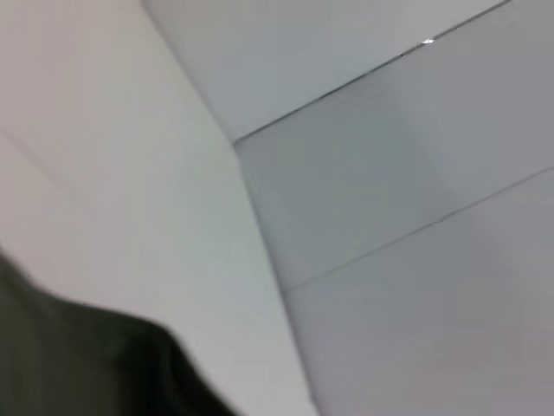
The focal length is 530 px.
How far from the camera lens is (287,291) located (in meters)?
0.909

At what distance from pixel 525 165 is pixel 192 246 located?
22.56 inches

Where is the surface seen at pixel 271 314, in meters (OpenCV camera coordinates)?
(0.000, 0.162, 0.833)

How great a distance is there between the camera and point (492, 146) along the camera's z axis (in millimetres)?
897

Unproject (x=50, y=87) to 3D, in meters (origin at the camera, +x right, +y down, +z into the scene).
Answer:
(-0.178, -0.100, 0.430)

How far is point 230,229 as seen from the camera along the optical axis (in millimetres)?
838

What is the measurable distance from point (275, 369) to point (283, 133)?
20.39 inches

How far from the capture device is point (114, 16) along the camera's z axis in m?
0.757

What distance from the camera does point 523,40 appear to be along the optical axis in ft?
3.182

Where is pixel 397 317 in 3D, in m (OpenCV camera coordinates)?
(0.195, 0.164, 0.817)

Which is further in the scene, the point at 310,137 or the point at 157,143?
the point at 310,137

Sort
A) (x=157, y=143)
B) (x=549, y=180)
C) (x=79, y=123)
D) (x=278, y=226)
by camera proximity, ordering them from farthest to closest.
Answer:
(x=278, y=226) > (x=549, y=180) > (x=157, y=143) > (x=79, y=123)

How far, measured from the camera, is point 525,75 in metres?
0.934

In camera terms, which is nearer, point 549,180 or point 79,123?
point 79,123

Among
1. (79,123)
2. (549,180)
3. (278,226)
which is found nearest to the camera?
(79,123)

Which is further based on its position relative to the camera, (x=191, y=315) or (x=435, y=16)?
(x=435, y=16)

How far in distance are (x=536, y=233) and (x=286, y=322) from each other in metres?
0.410

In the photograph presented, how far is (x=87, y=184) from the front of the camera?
41.5cm

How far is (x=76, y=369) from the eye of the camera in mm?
290

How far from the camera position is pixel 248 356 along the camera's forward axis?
625 millimetres

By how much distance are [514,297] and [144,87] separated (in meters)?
0.608

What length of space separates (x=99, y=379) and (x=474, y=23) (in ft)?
3.225

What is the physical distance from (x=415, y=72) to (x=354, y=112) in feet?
0.451
